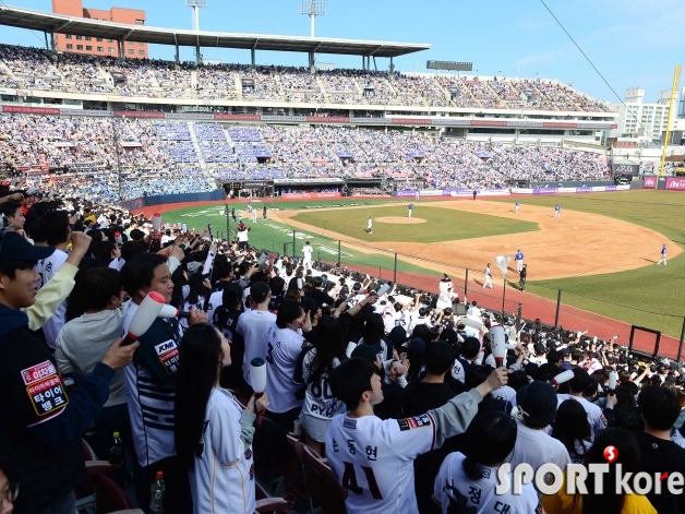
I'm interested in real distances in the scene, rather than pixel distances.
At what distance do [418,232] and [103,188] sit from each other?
2715 cm

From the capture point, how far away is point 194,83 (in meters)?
69.7

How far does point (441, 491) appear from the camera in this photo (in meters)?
3.56

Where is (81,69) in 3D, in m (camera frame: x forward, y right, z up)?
(62.72, -32.02, 23.00)

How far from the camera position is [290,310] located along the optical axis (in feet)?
17.8

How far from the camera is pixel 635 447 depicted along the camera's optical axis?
3531 millimetres

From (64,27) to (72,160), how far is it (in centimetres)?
2122

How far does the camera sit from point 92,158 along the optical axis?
51.2 metres

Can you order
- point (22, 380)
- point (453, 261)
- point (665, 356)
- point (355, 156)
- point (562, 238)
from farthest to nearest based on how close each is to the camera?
1. point (355, 156)
2. point (562, 238)
3. point (453, 261)
4. point (665, 356)
5. point (22, 380)

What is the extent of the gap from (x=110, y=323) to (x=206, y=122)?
6637 cm

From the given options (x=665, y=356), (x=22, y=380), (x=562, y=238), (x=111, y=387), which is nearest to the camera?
(x=22, y=380)

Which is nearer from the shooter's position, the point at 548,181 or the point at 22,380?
the point at 22,380

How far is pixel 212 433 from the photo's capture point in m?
3.25

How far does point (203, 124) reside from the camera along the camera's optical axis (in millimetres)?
65161

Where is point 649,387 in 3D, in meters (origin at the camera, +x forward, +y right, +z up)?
(4.41, 2.62, -1.12)

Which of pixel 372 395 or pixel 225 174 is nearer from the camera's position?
pixel 372 395

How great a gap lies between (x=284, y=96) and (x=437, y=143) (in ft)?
77.9

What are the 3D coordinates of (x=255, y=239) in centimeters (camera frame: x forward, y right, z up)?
(3376, -571, 115)

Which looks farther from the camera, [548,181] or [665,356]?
[548,181]

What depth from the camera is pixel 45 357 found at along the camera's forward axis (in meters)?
2.82

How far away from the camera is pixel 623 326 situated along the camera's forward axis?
20.3m

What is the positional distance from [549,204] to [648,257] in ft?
85.9

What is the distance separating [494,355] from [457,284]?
71.3 feet
